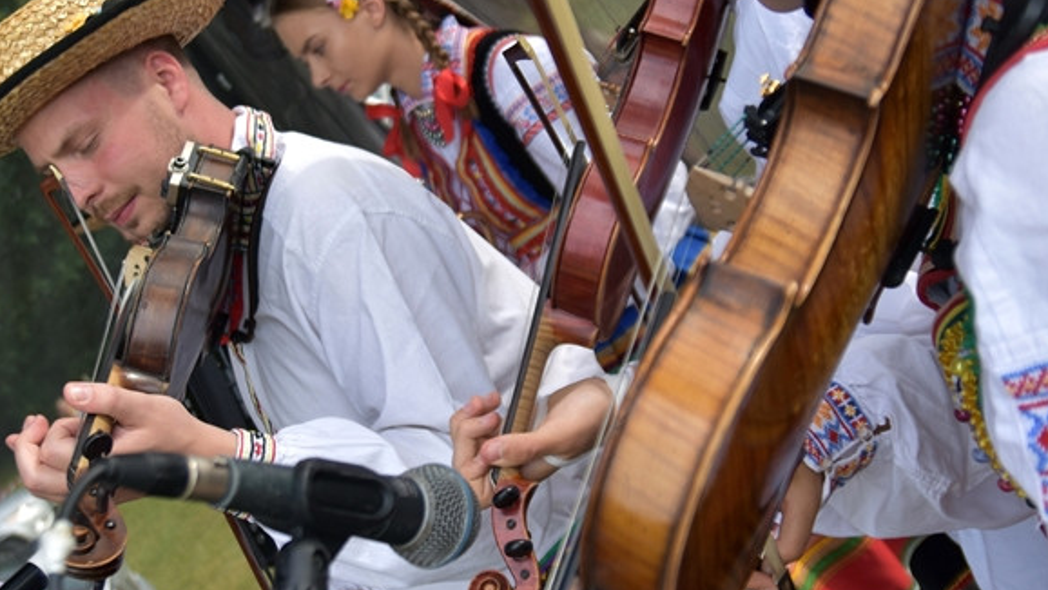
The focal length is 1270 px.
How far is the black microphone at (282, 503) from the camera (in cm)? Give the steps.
Edge pixels: (87, 494), (476, 511)
Actual span across the view ~ 34.4 cm
Span in the image = sqrt((476 - 87)**2 + (511 - 494)**2) = 389 px
Depth = focal length * actual span / span in the image = 1270 * 34.4 / 389 = 112.3 cm
